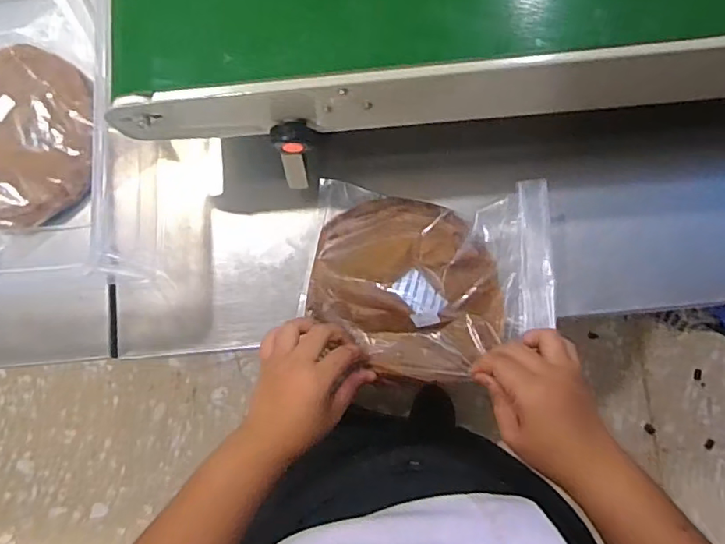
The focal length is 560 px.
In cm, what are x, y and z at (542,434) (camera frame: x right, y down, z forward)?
(12.7, 11.4, 39.2)

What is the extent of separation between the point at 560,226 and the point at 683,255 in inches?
4.66

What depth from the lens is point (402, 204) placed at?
1.685 feet

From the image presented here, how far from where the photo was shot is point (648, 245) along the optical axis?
1.711ft

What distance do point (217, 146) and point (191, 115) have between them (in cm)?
12.0

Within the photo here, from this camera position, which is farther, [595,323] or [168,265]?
[595,323]

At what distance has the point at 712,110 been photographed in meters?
0.53

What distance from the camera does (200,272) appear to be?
0.54 meters

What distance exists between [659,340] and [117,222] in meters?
1.14

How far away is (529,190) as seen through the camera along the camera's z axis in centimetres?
47.0

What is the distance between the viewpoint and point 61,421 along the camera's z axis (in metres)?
1.29

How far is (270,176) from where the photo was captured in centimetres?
54.1

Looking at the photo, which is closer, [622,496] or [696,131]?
[622,496]

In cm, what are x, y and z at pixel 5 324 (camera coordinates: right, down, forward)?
(-35.3, 5.2, 55.2)

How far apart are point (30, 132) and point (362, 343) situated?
371 mm

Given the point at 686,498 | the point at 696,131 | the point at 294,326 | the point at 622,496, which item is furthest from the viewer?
the point at 686,498

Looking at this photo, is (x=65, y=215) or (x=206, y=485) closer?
(x=206, y=485)

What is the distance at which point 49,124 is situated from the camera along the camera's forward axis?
0.53 meters

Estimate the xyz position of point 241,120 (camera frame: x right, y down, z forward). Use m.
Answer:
(-0.099, -0.123, 0.453)

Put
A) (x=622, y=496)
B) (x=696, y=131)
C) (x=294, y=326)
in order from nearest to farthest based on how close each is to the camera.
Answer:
1. (x=622, y=496)
2. (x=294, y=326)
3. (x=696, y=131)

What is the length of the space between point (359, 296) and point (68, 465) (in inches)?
43.47

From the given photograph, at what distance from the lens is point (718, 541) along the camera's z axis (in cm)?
119.8

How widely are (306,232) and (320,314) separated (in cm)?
8.3
